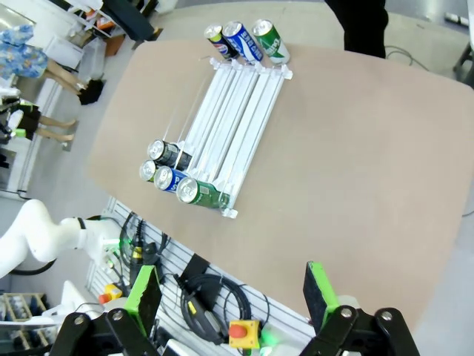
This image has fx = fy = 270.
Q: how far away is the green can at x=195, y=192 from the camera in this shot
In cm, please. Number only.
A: 51.1
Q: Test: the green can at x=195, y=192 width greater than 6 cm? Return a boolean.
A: false
